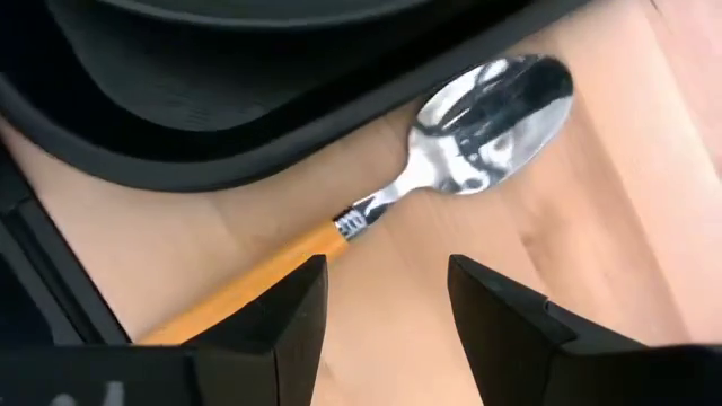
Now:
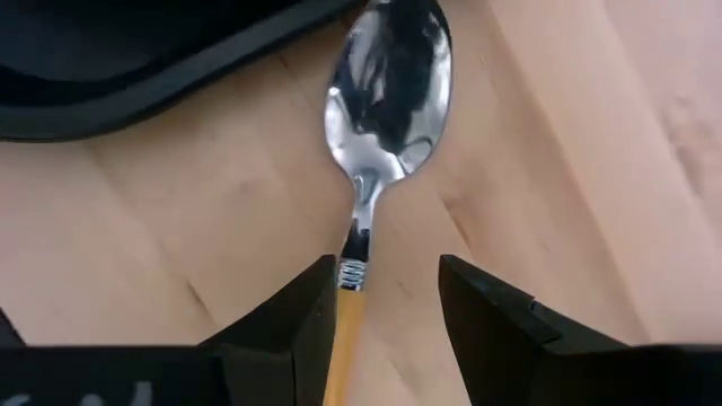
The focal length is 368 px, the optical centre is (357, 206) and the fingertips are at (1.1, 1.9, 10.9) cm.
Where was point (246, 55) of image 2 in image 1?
[362, 121]
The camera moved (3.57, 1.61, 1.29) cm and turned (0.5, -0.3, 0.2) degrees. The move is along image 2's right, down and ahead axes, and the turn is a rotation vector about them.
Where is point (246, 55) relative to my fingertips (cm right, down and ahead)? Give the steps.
Match in image 1: (362, 121)
Lens distortion: small
Without the rotation = (362, 121) rotated by (-0.5, 0.3, -0.2) degrees = (364, 124)
Shift in x = 364 - 246 = 118 px
Pixels from centre = 364 - 357 = 7 px
Depth = (focal length * move right - pixels from centre * move ahead) / shift = (368 * 3.57 - 7 * 1.29) / 118 = (1313.76 - 9.03) / 118 = 1304.73 / 118 = 11.1 cm
Right of the camera = (x - centre x) * depth / focal length = (246 - 357) * 11.1 / 368 = -3.3 cm
Down from the camera = (y - centre y) * depth / focal length = (55 - 206) * 11.1 / 368 = -4.6 cm
From the fingertips = (right, down, depth) - fingertips = (-3.3, -4.6, 11.1) - (1.1, 1.9, 10.9) = (-4.4, -6.5, 0.2) cm
Between the fingers? no
